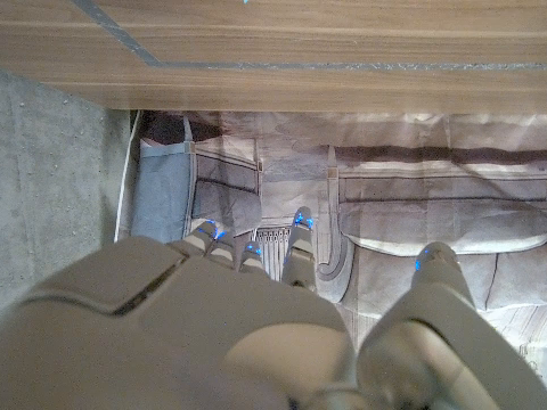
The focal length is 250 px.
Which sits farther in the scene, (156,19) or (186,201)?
(186,201)

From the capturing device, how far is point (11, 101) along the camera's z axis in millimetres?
414

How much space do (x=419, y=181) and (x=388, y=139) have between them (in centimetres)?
11.5

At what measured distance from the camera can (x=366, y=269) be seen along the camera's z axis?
0.58 metres

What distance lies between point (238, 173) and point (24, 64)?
369mm

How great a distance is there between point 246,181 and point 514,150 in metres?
0.65

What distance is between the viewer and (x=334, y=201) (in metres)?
0.58

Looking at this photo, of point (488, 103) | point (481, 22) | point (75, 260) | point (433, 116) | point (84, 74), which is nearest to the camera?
point (481, 22)

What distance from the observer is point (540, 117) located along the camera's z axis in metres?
0.59

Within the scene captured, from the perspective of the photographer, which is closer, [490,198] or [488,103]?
[488,103]

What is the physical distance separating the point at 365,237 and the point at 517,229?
36.3 centimetres

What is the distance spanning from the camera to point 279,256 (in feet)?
2.09

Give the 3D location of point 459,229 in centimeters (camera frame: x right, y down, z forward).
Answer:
(42.4, 5.2, 55.2)

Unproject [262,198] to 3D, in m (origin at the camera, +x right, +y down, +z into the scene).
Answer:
(-0.024, -0.013, 0.616)

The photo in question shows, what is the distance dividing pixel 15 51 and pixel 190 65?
8.04 inches

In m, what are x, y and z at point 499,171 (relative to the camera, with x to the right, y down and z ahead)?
(0.543, -0.074, 0.581)

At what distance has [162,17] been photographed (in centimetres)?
24.9

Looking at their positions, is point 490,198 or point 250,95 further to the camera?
point 490,198

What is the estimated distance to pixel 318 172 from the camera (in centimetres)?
58.9

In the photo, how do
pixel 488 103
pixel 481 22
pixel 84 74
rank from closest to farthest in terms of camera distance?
pixel 481 22, pixel 84 74, pixel 488 103

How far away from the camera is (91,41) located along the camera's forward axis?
29.8 centimetres

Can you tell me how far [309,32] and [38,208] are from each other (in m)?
0.51

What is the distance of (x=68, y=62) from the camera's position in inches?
14.05
